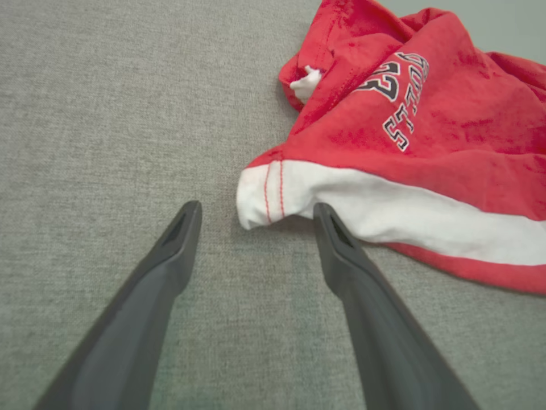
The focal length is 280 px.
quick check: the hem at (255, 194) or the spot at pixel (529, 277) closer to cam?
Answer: the hem at (255, 194)
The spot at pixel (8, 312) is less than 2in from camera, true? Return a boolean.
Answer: false
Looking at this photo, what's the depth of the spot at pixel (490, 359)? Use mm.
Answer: 140mm
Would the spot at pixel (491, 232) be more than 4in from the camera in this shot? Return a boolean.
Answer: true
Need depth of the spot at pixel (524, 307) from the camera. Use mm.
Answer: 160mm
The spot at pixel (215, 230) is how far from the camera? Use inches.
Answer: 4.5in
